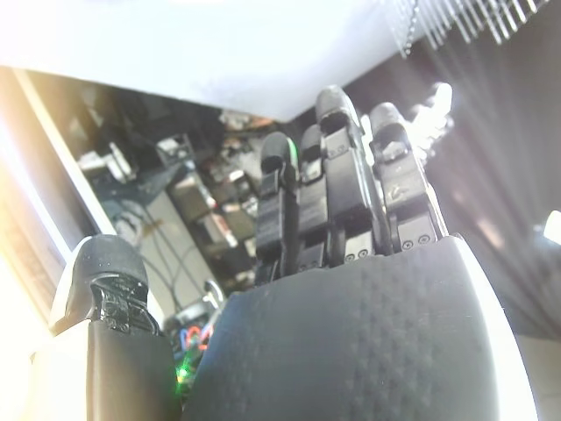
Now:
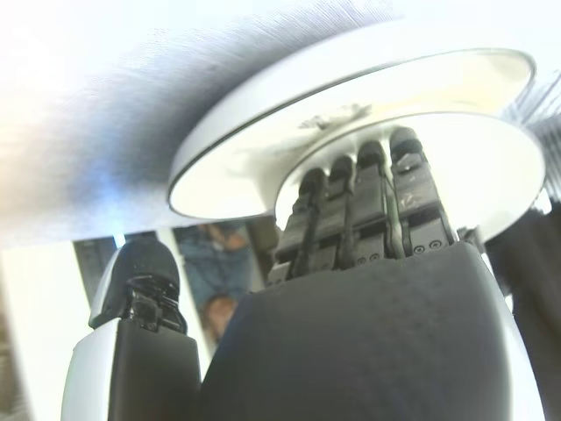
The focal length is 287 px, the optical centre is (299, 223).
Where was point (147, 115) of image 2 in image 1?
out of view
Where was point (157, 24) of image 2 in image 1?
out of view
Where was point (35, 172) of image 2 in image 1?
out of view
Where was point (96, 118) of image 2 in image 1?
out of view
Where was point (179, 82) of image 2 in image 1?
out of view
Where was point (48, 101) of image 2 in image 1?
out of view
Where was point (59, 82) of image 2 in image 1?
out of view
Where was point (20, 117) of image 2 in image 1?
out of view
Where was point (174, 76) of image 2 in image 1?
out of view
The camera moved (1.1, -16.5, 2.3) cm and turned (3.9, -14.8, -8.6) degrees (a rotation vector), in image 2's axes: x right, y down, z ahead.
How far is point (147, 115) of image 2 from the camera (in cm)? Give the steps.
Same point in image 1: out of view, so can't triangulate
Depth ≈ 11.6 cm
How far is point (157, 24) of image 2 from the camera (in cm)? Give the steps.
Same point in image 1: out of view, so can't triangulate
Depth ≈ 7.8 cm
